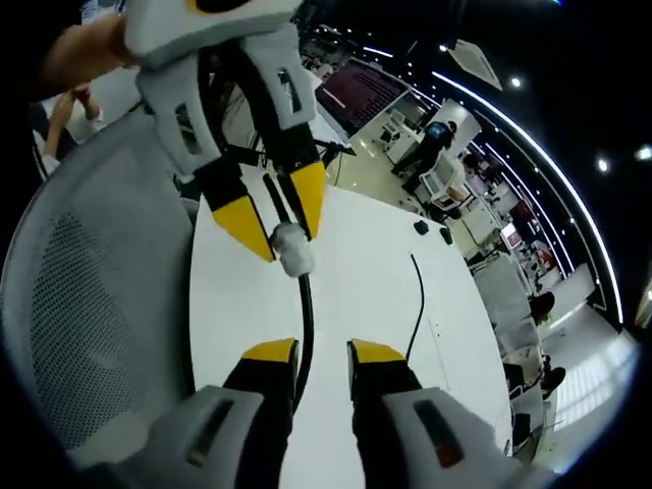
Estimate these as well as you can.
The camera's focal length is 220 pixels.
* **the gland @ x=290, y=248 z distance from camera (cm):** 11.3
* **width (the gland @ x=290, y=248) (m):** 0.019
